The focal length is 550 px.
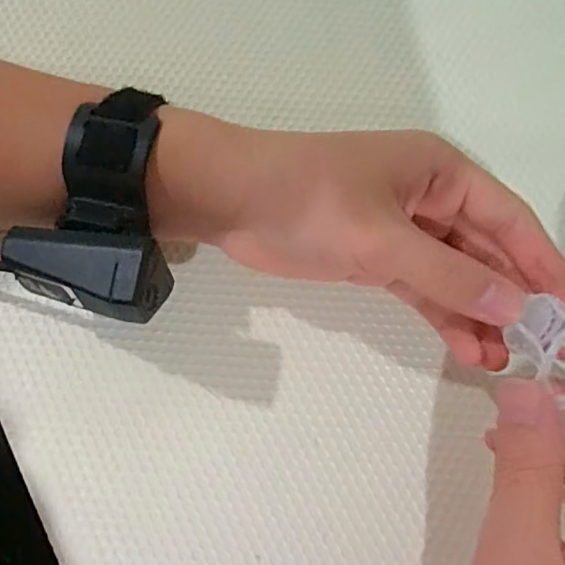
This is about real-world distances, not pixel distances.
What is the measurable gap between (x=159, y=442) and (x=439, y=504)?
14.0 cm

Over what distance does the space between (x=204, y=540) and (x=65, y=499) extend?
70mm

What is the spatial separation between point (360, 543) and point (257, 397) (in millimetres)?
83

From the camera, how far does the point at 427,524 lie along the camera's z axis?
10.62 inches

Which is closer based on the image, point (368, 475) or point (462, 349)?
point (462, 349)

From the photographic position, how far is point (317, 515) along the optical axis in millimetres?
268

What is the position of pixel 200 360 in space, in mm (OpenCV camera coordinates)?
(-43, 40, 281)

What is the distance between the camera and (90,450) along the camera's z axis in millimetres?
266

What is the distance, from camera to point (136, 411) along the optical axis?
27.3 centimetres

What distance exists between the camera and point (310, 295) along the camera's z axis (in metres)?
0.293

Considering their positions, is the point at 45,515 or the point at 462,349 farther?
the point at 45,515

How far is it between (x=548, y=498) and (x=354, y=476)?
10.5cm

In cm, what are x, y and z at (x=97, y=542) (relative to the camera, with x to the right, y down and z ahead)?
(-8.8, 12.3, 25.7)

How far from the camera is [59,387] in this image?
273 millimetres

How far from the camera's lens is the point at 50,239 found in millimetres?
231

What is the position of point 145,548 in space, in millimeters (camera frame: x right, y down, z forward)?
(-65, 127, 259)

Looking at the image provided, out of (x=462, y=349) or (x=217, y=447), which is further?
(x=217, y=447)

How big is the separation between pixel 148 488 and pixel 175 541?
0.028 metres

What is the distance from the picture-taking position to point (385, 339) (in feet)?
0.950

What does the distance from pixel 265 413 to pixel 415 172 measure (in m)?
0.137

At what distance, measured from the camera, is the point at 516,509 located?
0.189 meters
